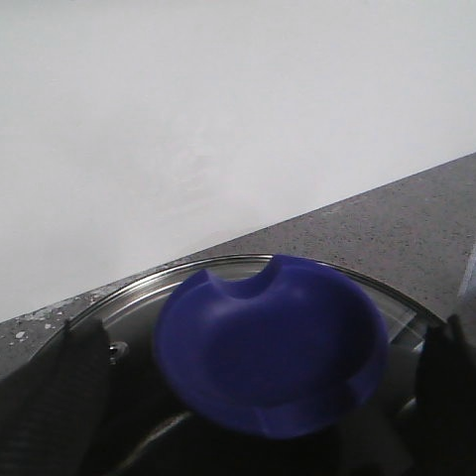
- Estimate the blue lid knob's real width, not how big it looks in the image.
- 59 mm
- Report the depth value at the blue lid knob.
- 134 mm
